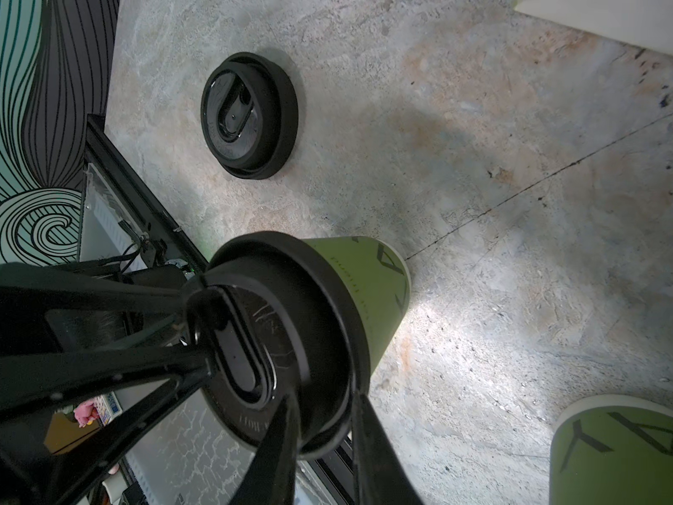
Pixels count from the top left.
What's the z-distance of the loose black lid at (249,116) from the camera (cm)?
20.9
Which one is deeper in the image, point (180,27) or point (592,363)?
point (180,27)
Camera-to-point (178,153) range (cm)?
30.6
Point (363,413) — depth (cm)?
8.5
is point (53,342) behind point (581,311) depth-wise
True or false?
false
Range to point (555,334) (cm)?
15.9
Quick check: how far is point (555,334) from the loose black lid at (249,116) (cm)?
23.3
